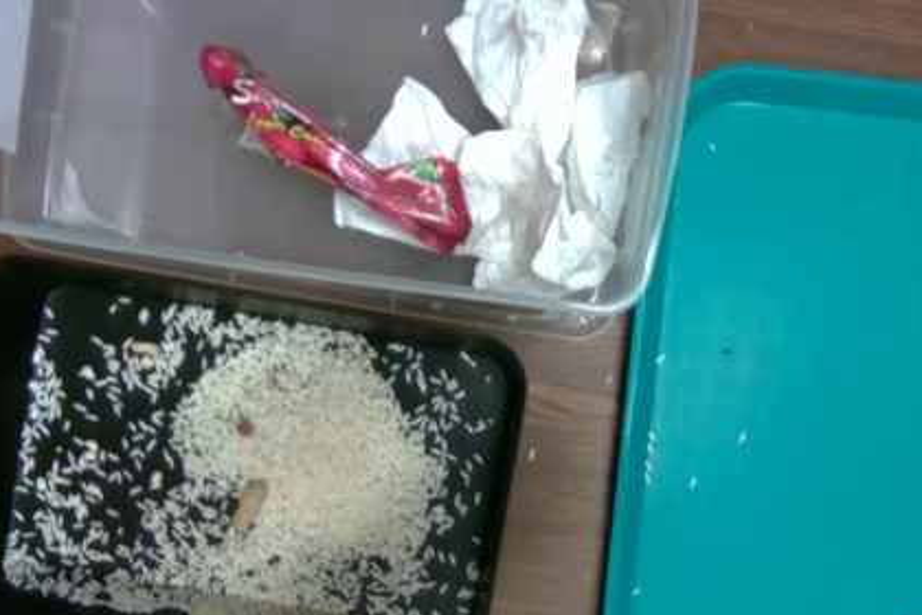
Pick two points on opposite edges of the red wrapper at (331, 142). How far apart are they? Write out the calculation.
True span ≈ 13.4 cm
Opposite edges: (202, 67), (470, 222)
Apparent span = √((470 − 202)² + (222 − 67)²) = 310 px
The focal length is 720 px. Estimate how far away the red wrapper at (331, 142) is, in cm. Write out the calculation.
Distance = focal length × true span / apparent span = 720 × 13.4 / 310 = 31.1 cm
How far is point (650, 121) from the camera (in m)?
0.318
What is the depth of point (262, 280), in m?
0.374
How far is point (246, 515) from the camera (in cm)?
37.6
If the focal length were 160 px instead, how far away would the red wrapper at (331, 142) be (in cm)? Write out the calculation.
Distance = focal length × true span / apparent span = 160 × 13.4 / 310 = 6.9 cm
